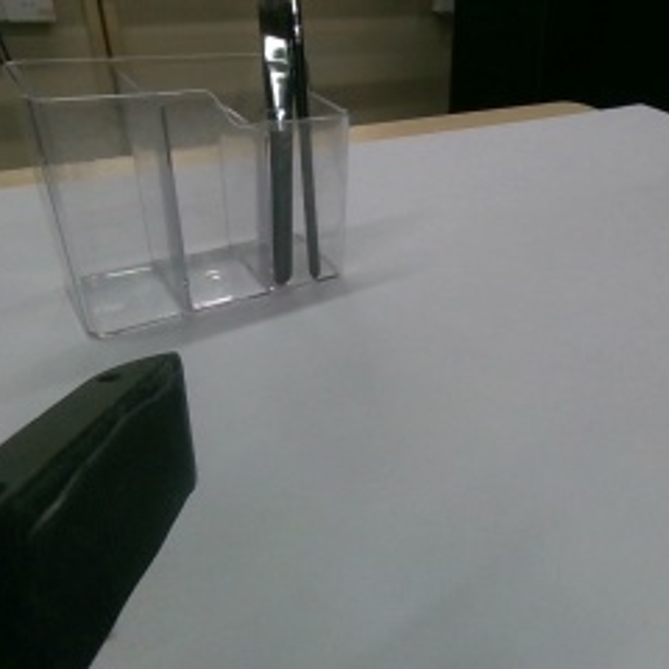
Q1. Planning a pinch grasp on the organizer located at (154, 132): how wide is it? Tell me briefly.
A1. Probably around 12.6 cm.

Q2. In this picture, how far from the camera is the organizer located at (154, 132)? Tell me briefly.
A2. About 22.9 cm from the camera.

